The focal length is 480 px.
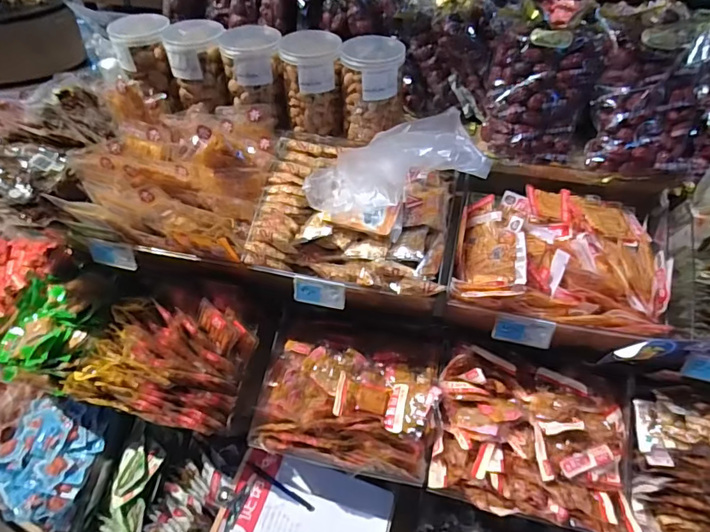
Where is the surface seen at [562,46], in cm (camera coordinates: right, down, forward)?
(30.9, -32.6, 70.2)

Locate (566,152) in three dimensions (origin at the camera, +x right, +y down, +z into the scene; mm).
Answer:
(331, -177, 737)

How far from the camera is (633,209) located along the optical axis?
2.484ft

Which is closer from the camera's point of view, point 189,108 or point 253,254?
point 253,254

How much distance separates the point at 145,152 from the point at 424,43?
0.505 metres

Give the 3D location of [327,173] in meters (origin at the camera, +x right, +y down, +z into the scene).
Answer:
(-0.040, -0.138, 0.706)

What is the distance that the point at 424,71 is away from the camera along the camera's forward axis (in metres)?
0.823

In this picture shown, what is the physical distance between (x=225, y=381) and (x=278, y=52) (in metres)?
0.548

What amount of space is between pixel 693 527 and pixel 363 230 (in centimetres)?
63.2

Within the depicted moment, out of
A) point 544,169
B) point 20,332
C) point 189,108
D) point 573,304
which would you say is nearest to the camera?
point 573,304

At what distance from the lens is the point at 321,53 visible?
0.751m

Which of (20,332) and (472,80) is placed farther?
(20,332)

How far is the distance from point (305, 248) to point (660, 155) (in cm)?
54.1

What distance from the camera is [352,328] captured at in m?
0.879

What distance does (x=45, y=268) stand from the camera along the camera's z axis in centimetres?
99.8

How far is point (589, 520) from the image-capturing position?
0.688 meters

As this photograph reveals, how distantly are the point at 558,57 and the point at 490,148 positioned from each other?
0.529ft

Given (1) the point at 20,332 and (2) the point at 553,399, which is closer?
(2) the point at 553,399

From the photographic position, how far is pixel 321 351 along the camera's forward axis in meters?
0.828

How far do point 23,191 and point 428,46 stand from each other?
0.669 metres

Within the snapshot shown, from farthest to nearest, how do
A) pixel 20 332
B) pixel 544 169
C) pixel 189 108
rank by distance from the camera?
pixel 20 332, pixel 189 108, pixel 544 169

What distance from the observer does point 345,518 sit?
86.7 centimetres

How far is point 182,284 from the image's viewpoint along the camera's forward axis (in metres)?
0.844
